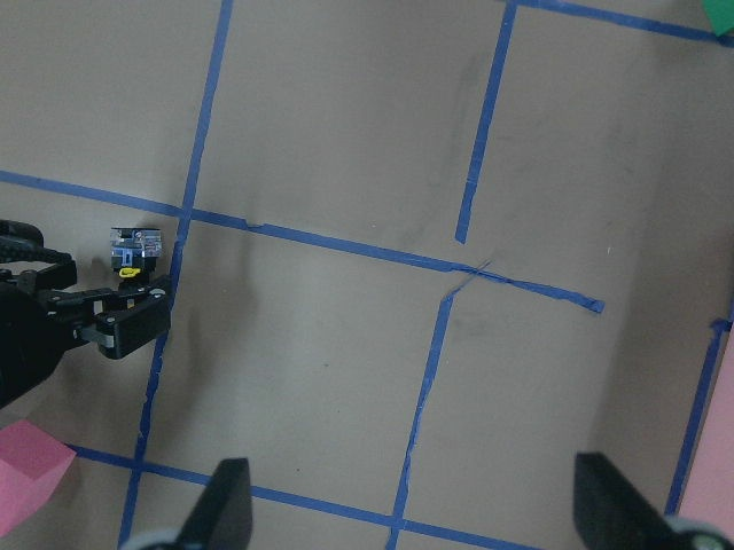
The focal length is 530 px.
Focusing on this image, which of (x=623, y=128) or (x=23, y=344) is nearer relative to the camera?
(x=23, y=344)

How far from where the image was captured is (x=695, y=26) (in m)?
0.449

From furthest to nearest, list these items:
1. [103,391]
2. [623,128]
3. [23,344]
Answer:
1. [103,391]
2. [623,128]
3. [23,344]

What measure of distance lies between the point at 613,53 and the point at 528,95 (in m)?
0.080

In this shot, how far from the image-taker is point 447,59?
18.06 inches

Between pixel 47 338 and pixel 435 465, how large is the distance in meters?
0.326

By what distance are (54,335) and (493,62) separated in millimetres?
398

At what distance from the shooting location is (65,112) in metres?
0.474

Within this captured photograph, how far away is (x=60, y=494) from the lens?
0.493m

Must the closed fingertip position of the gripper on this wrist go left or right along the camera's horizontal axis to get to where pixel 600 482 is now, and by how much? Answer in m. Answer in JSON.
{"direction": "right", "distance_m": 0.044}

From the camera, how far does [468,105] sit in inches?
18.13

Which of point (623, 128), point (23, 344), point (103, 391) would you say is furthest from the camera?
point (103, 391)

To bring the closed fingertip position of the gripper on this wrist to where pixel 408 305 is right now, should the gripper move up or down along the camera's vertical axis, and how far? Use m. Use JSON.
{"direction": "up", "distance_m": 0.033}

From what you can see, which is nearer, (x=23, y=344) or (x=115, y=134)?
(x=23, y=344)

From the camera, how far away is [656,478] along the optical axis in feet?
1.546

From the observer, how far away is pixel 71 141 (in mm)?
475

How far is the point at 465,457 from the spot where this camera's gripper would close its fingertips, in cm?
34.2

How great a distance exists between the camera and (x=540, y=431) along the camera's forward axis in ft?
1.553

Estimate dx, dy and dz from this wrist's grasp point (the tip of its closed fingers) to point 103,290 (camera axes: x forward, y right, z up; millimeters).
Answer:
(228, -205, 48)

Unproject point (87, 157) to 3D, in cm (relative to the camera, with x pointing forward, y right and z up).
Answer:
(47.6, -25.1, 10.7)

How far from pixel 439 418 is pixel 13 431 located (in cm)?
38.0

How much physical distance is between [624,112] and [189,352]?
436 millimetres

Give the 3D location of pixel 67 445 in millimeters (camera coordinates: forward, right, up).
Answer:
(491, -279, -156)

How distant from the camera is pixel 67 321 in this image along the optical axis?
1.143ft

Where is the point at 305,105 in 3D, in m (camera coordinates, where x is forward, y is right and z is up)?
(0.466, -0.055, 0.150)

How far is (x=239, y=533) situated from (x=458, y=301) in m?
0.357
